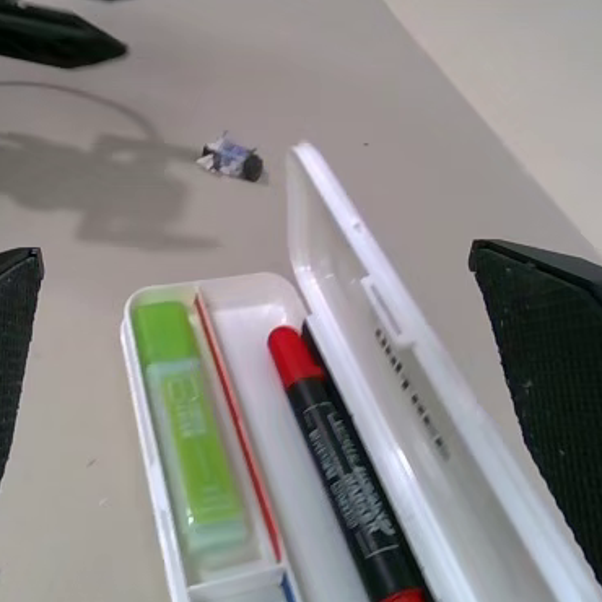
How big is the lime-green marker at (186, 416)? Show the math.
Actual size: about 11.3 cm
Edge pixels: (161, 303), (219, 556)
Size in the image = sqrt((219 - 161)^2 + (556 - 303)^2) = 260 px
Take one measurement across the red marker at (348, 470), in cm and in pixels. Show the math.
Actual size: about 1.9 cm
Edge pixels: (325, 481), (370, 461)
Size in the image = sqrt((370 - 325)^2 + (481 - 461)^2) = 49 px
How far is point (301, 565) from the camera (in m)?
0.237
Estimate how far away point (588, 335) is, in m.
0.074
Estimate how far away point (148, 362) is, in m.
0.286
